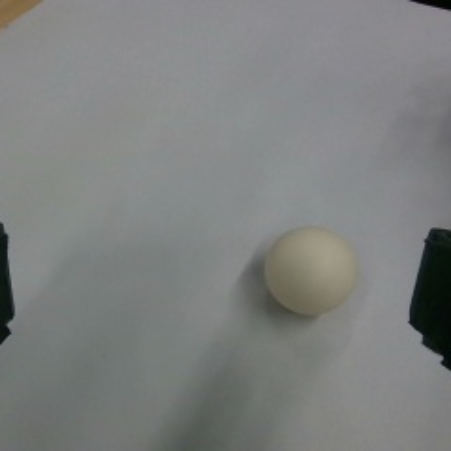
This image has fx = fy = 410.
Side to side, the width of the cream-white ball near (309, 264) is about 38 mm.
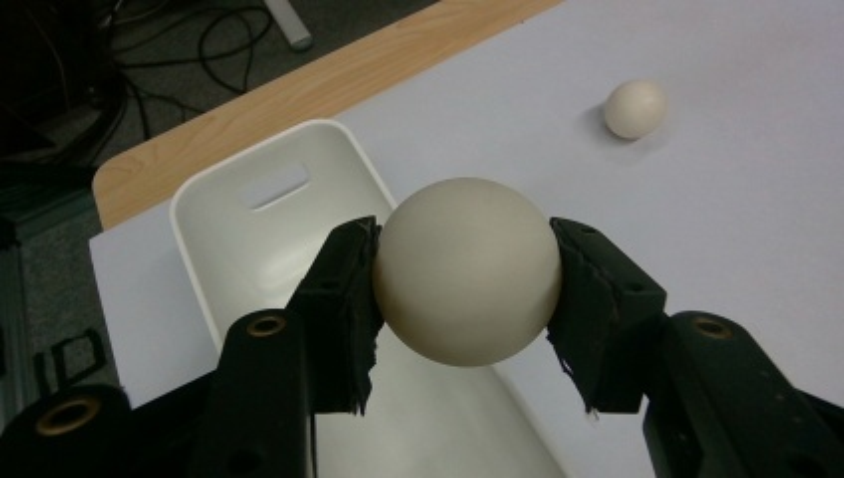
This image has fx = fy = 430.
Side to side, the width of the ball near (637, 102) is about 40 mm.
